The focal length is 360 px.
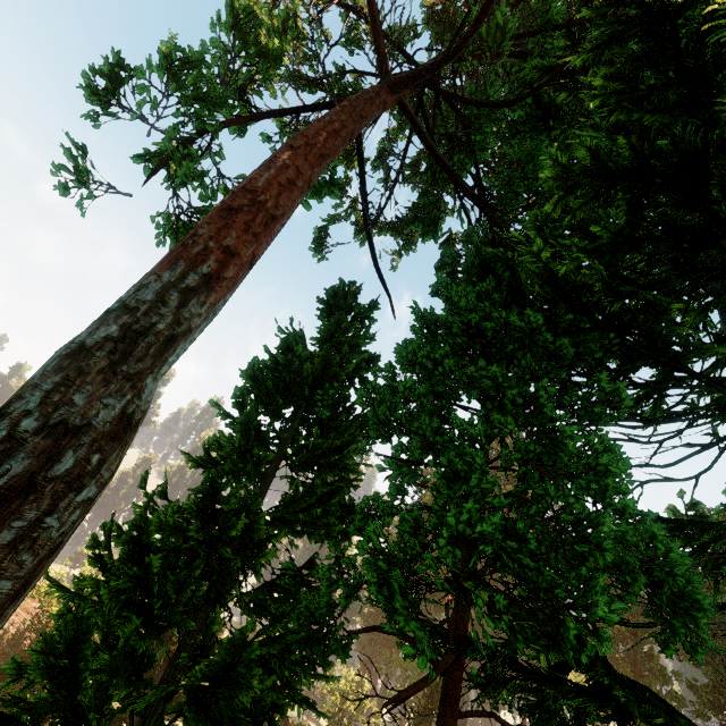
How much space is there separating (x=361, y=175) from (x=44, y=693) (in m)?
15.9

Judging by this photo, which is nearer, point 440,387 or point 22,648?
point 440,387

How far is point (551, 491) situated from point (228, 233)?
9092mm

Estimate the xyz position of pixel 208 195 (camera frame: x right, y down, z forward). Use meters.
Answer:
(-5.05, -5.45, 11.83)

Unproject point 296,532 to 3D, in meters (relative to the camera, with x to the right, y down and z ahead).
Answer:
(-1.92, 4.90, 10.49)

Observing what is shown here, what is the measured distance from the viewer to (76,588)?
30.3ft

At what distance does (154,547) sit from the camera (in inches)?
303

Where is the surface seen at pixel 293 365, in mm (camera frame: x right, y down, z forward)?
(-2132, 87, 11094)

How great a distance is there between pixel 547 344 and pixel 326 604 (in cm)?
962

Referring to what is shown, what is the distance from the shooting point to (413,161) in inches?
984

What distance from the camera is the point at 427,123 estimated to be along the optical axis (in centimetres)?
1906

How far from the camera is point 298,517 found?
32.4 feet

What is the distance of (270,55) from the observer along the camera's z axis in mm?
11578

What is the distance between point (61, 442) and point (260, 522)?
5256mm

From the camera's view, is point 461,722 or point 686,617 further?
point 461,722

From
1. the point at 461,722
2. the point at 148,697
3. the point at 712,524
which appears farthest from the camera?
the point at 461,722

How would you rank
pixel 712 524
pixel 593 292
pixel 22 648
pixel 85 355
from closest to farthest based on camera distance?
pixel 85 355, pixel 593 292, pixel 712 524, pixel 22 648

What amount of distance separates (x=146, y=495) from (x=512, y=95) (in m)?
22.3

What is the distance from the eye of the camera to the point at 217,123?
1153 cm

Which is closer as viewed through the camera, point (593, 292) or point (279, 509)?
point (279, 509)

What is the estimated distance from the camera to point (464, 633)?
397 inches

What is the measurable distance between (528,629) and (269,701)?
7.07m

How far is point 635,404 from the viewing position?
1225 centimetres
